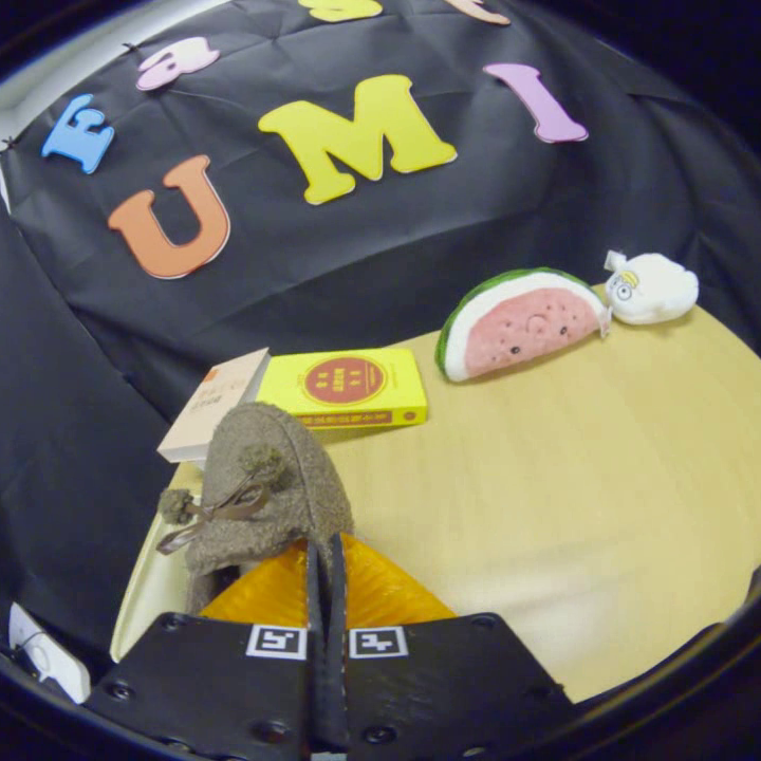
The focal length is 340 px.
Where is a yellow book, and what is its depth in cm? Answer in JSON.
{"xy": [342, 389], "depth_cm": 54.2}
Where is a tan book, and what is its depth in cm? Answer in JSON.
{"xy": [229, 387], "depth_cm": 64.5}
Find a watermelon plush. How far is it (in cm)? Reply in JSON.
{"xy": [530, 310], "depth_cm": 44.4}
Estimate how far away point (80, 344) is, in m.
0.788
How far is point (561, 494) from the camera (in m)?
0.312
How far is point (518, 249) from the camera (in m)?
0.656
